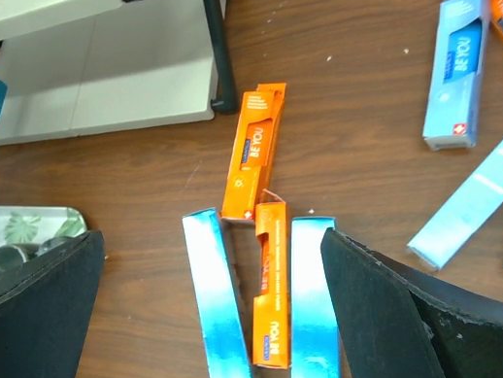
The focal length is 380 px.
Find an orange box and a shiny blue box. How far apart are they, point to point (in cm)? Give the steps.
Orange box: at (270, 320), depth ≈ 36.6 cm
Shiny blue box: at (220, 310), depth ≈ 37.6 cm
Offset across the image ≈ 4.8 cm
Depth offset = 37.6 - 36.6 = 1.0 cm
Straight-line distance = sqrt(offset across the image^2 + depth offset^2) = sqrt(4.8^2 + 1.0^2) = 4.9 cm
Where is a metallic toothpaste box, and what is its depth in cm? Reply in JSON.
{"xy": [492, 182], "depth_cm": 32.6}
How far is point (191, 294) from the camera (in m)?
0.445
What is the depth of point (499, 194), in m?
0.321
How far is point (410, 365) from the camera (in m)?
0.081
